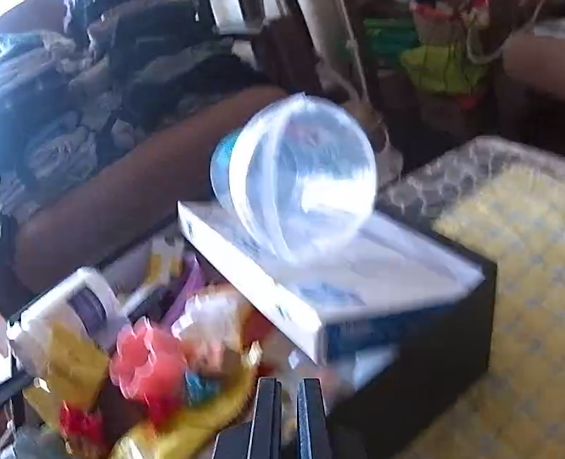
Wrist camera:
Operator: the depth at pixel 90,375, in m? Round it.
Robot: 0.26
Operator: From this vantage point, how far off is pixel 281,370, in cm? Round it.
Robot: 25
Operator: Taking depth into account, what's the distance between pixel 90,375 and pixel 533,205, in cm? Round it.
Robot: 48
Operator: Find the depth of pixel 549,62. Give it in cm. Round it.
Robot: 86
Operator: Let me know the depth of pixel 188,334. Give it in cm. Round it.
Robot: 28
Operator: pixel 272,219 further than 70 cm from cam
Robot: no
